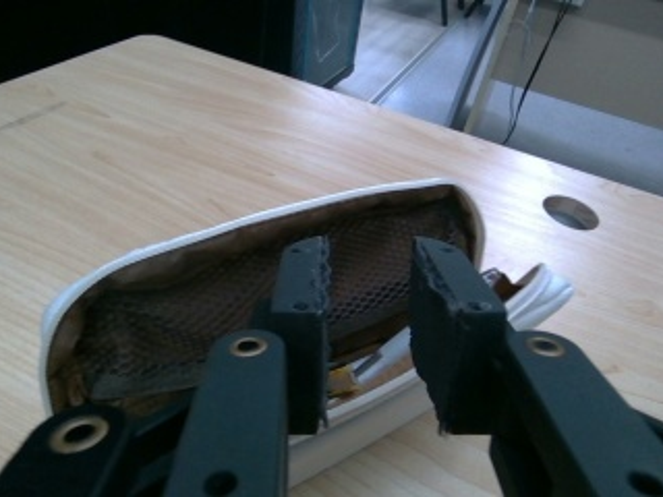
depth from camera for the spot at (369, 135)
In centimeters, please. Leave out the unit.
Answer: 46
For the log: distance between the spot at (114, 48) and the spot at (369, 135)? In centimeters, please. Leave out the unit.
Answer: 33
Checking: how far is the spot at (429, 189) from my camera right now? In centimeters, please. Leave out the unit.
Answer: 20
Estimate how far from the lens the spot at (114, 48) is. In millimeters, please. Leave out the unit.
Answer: 538
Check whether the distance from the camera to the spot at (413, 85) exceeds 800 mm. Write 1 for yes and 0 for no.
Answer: 1
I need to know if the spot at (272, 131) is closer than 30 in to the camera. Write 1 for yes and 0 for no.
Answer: 1
